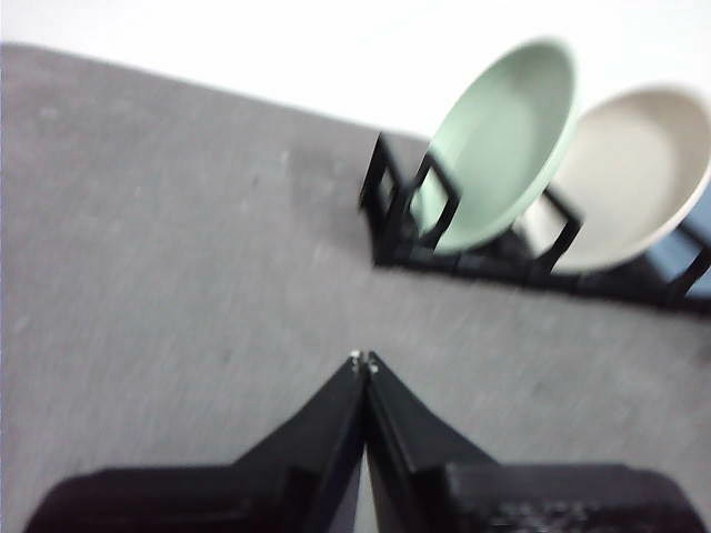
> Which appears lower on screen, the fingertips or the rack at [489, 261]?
the fingertips
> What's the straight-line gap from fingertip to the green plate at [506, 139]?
39.2 cm
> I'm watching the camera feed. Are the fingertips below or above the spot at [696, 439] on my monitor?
above
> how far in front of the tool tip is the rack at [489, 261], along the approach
31.7 cm
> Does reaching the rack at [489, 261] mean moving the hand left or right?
right
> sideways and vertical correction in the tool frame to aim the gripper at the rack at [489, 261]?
right by 11.4 cm, down by 8.4 cm
